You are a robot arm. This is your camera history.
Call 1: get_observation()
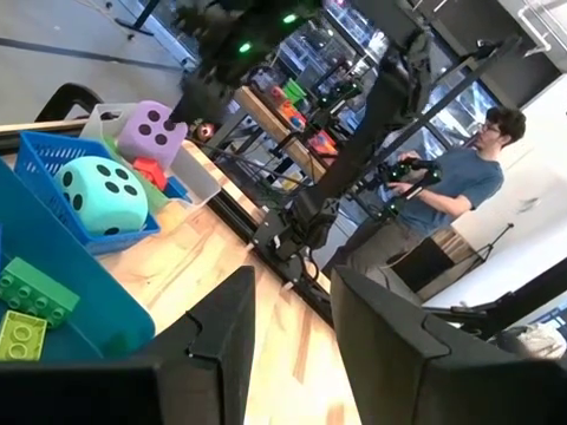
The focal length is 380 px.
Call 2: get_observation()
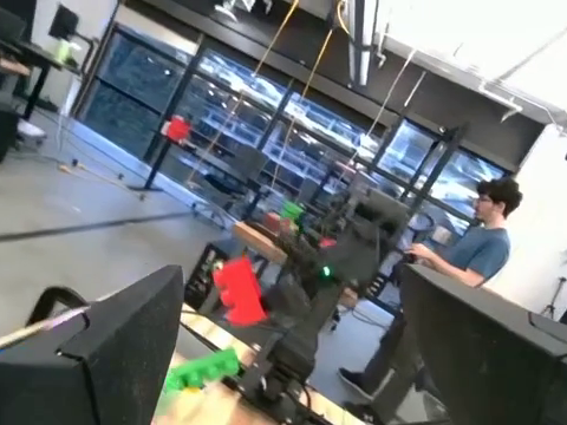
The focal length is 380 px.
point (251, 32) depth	4.62 m
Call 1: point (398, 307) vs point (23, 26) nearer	point (398, 307)
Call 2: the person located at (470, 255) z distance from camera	2.13 m
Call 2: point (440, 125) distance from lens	4.39 m
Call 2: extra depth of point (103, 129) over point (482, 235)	2.83 m
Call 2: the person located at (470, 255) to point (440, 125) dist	2.66 m
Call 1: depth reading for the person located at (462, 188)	2.09 m
